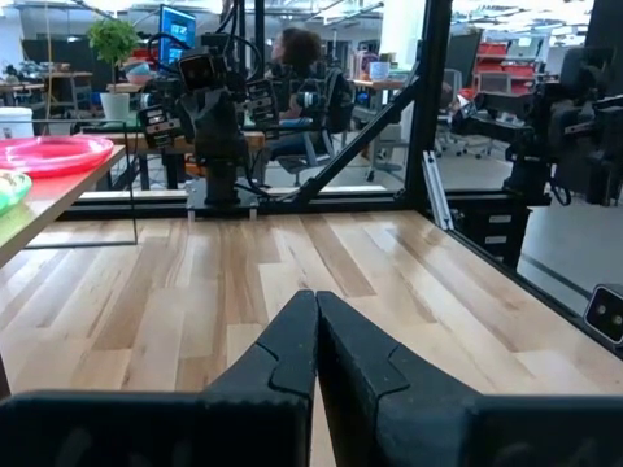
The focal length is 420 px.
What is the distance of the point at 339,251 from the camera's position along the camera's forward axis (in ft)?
2.073

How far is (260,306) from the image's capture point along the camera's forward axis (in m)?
0.473

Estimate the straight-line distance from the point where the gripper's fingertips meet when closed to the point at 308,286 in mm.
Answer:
418

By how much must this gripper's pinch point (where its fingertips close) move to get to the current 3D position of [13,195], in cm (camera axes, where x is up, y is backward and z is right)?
(4.9, -19.1, -22.8)

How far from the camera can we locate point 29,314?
1.416 feet

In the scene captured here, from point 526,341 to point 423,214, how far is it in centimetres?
40.3

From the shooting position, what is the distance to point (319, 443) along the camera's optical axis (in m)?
0.301

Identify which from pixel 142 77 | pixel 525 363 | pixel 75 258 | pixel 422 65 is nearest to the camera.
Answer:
pixel 525 363

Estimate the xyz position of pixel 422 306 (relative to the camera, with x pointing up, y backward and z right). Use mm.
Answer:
(-84, -490, 126)

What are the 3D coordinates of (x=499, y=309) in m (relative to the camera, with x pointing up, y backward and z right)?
(-0.086, -0.491, 0.212)

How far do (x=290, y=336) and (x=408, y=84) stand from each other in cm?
74.3

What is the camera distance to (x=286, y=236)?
67.5 cm

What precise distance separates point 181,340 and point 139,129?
311 mm

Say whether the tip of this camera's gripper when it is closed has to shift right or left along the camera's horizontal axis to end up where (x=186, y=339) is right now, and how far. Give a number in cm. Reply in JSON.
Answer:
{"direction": "left", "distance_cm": 12.6}

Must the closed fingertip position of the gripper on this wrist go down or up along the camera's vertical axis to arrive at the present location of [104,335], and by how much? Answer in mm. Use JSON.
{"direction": "down", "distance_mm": 83}

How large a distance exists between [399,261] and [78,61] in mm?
5110

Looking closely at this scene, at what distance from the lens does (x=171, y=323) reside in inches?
17.05

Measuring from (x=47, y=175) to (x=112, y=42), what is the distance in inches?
70.38

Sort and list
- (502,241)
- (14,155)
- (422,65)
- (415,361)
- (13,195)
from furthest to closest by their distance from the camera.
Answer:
(502,241), (422,65), (14,155), (13,195), (415,361)

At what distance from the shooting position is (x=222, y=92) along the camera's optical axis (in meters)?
0.568

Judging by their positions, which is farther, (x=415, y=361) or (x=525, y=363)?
(x=525, y=363)

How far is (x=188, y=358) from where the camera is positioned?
0.380m

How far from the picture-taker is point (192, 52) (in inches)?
21.54

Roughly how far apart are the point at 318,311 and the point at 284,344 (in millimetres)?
18

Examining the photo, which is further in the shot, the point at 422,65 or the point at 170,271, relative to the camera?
the point at 422,65

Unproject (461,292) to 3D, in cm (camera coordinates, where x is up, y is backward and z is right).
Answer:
(-7.2, -52.4, 18.1)

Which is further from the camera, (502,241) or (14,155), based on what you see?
(502,241)
